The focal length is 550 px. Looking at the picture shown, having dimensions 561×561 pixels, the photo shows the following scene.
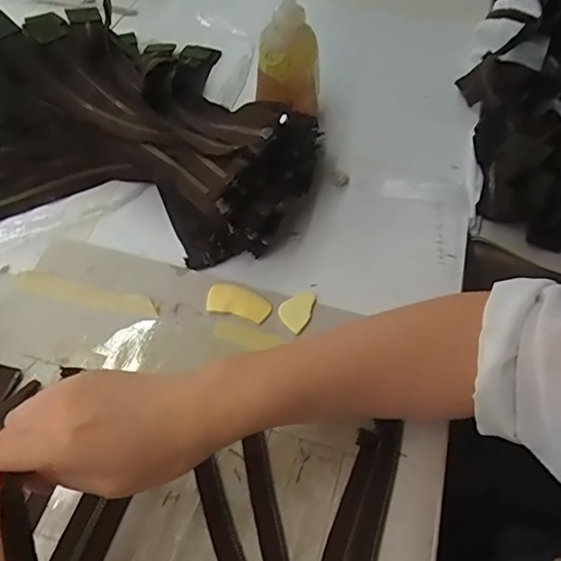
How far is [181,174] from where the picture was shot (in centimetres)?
47.5

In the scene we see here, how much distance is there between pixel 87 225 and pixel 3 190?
0.281 feet

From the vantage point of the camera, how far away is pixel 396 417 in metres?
0.385

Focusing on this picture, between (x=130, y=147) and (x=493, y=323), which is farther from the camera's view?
(x=130, y=147)

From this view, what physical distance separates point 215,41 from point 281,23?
0.187 metres

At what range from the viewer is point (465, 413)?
0.387 m

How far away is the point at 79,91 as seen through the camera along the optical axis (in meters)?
0.524

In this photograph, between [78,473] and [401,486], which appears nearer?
[78,473]

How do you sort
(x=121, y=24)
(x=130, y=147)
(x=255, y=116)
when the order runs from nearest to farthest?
(x=255, y=116) → (x=130, y=147) → (x=121, y=24)

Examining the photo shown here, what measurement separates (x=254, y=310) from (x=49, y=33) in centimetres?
34.3

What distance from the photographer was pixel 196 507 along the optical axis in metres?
0.375

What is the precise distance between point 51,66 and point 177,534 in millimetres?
430

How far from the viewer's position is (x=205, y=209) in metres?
0.447

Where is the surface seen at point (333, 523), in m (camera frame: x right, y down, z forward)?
(0.036, 0.163, 0.368)

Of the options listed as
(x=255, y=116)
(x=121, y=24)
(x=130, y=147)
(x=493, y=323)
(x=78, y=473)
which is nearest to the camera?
(x=78, y=473)

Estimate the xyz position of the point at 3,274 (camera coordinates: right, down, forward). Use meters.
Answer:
(-0.238, -0.006, 0.471)

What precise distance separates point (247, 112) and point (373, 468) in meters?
0.310

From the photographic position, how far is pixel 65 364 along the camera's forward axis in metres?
0.428

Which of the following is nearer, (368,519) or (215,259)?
(368,519)

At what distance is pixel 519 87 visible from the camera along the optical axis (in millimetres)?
550

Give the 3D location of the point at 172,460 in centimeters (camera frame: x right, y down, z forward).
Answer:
(-6.1, 10.2, 31.2)

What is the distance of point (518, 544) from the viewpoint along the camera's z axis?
49.2 centimetres
